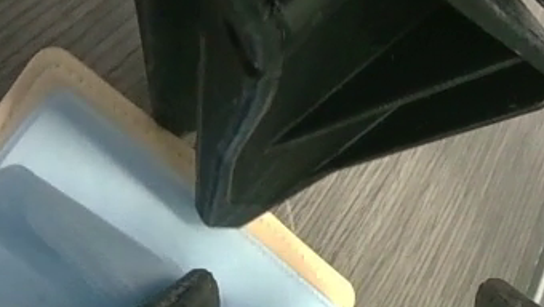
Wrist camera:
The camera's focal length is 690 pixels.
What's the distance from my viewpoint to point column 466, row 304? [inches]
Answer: 9.2
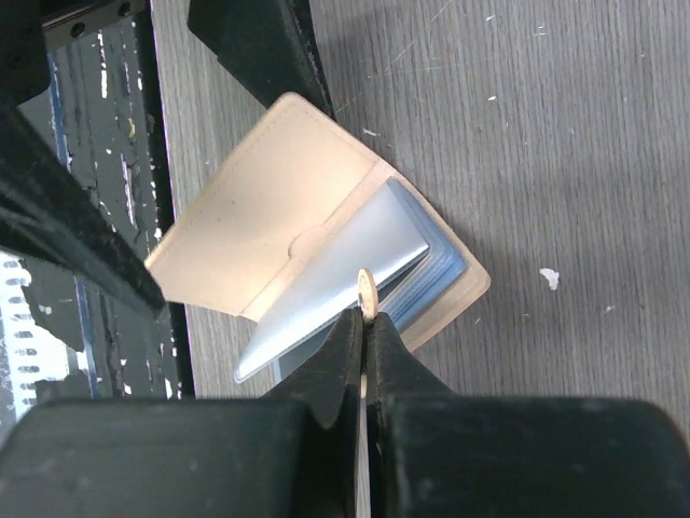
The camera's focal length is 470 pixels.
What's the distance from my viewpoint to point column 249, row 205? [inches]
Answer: 7.4
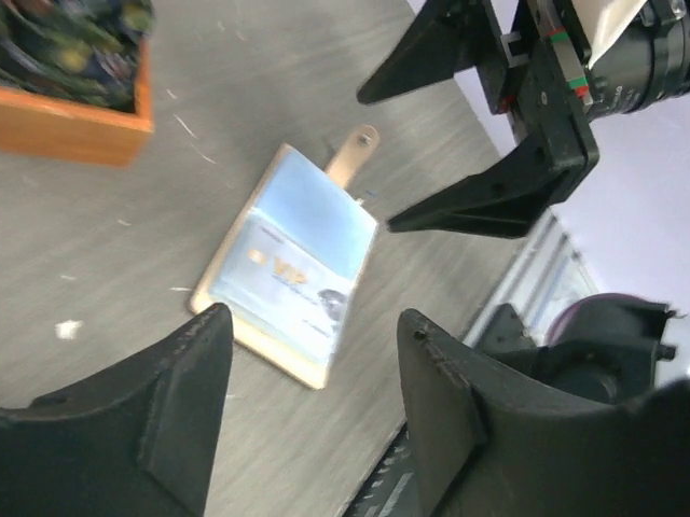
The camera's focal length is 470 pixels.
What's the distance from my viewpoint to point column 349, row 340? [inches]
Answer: 13.5
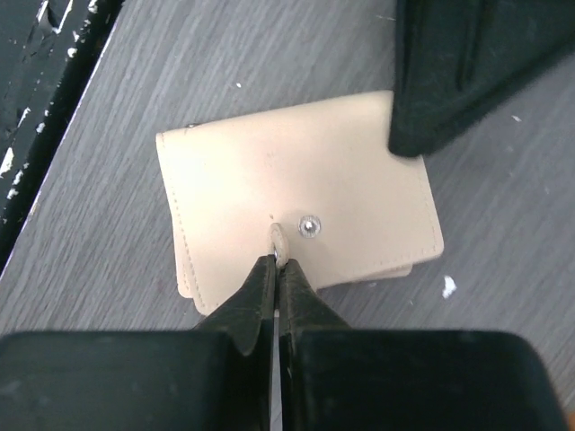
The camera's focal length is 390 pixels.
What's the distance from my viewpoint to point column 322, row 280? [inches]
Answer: 6.2
